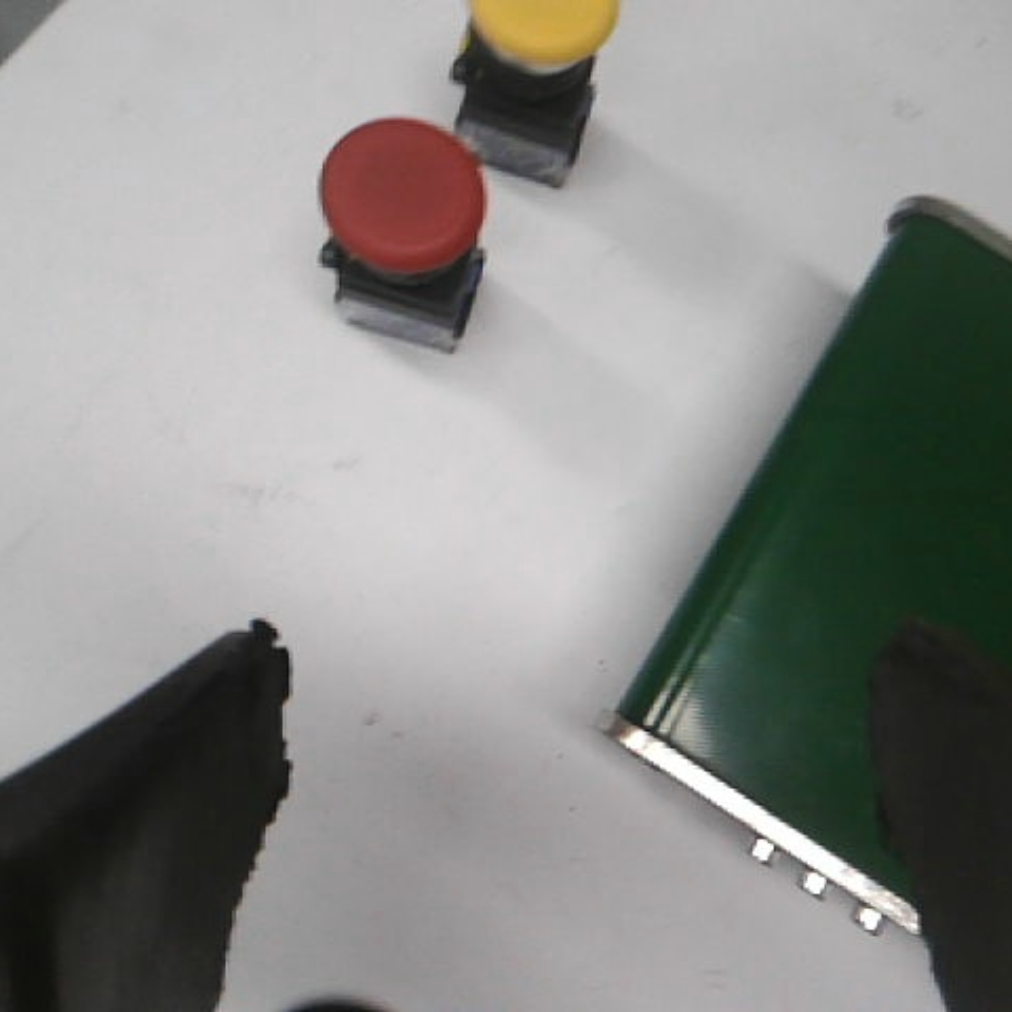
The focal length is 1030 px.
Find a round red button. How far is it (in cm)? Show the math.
Pixel: (401, 184)
Edge pixels: (321, 196), (483, 196)
Size in the image = 483 − 321 = 162 px
Actual size ≈ 3.7 cm
Distance = focal length × actual size ÷ size in the image = 1030 × 3.7 ÷ 162 = 23.5 cm
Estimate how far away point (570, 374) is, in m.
0.31
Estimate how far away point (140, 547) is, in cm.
28.6
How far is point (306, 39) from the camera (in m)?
0.33
